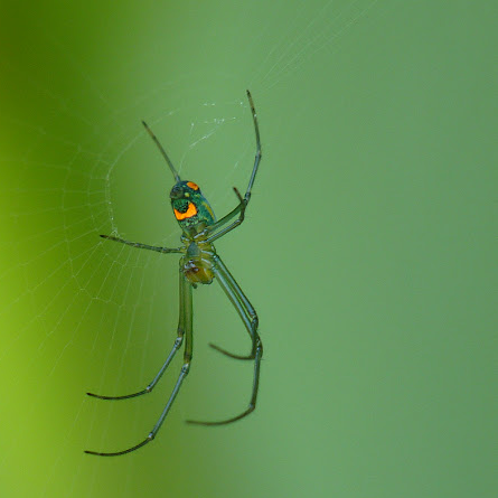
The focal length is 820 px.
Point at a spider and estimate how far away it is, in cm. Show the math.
Pixel: (199, 272)
Endpoints: (189, 420), (246, 91)
Size in pixels = √((246 − 189)² + (420 − 91)²) = 334 px
Real size ≈ 2.0 cm
Depth = focal length × real size ÷ size in pixels = 820 × 2.0 ÷ 334 = 4.9 cm
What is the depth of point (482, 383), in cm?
4.1
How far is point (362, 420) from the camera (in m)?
0.043
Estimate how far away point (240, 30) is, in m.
0.043
